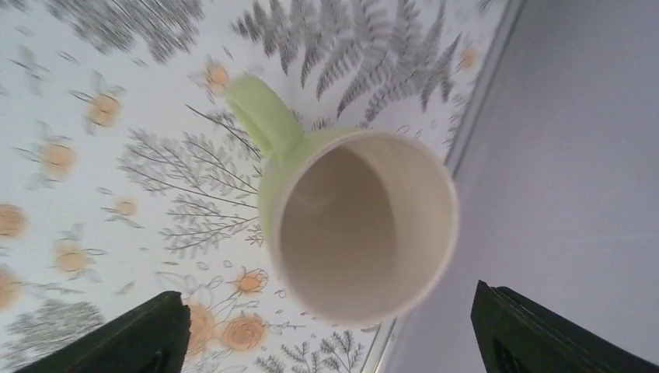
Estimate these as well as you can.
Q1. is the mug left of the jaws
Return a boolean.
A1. false

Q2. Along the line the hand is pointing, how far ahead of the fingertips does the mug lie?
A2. 11.8 centimetres

